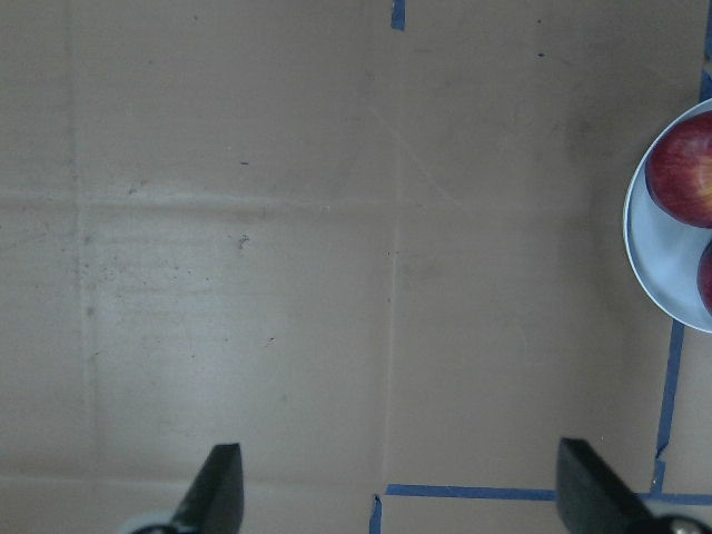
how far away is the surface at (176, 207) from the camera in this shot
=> Approximately 405 mm
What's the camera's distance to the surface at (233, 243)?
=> Approximately 409 mm
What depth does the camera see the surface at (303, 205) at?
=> Approximately 403 mm
